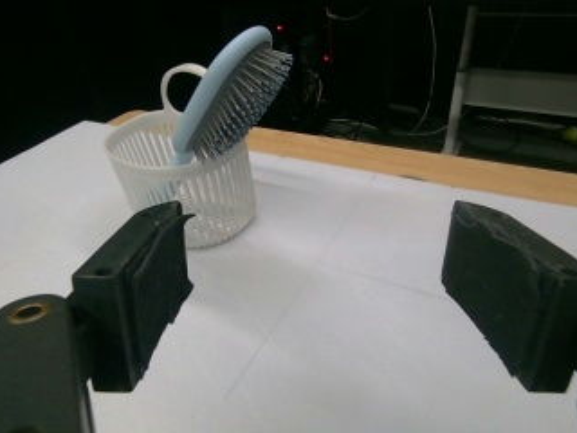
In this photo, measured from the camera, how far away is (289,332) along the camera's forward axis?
280mm

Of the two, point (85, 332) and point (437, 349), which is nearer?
point (85, 332)

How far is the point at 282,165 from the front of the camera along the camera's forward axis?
1.549 ft

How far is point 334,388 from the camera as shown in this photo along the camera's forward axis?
0.24m

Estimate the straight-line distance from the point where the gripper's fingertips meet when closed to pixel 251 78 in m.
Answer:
0.18

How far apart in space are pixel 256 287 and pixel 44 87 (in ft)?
4.17

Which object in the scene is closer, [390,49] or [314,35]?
[390,49]

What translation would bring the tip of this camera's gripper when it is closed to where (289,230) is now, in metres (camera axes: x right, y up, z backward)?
(-0.007, -0.006, -0.259)

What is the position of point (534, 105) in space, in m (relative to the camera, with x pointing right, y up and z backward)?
(0.899, 0.405, -1.432)

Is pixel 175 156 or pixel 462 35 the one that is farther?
pixel 462 35

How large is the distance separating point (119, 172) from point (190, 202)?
0.07 m

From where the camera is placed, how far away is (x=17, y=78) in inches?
45.36

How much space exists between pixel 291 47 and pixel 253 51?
176.7 cm

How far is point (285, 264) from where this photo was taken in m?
0.34

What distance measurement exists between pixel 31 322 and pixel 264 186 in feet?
1.24

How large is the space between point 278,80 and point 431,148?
1.60m

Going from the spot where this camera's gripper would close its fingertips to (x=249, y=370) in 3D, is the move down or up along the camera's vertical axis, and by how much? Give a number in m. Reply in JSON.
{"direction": "down", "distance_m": 0.096}

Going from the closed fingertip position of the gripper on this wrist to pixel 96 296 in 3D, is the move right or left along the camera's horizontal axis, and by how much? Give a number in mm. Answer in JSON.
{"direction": "left", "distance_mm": 40}

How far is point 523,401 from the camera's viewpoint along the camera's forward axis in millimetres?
226

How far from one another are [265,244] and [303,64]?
1.76 m

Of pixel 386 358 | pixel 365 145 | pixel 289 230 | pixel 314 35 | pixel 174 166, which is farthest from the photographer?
pixel 314 35

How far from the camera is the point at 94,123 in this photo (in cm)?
64.5

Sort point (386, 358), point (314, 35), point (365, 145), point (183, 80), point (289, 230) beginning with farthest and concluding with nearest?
point (314, 35) → point (183, 80) → point (365, 145) → point (289, 230) → point (386, 358)

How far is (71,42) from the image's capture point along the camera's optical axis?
1.26 metres

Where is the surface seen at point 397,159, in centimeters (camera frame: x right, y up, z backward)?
(13.6, 7.1, -48.9)

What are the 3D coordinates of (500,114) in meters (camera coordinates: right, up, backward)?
(1.006, 0.484, -1.862)

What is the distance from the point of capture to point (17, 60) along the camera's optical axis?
3.739 feet
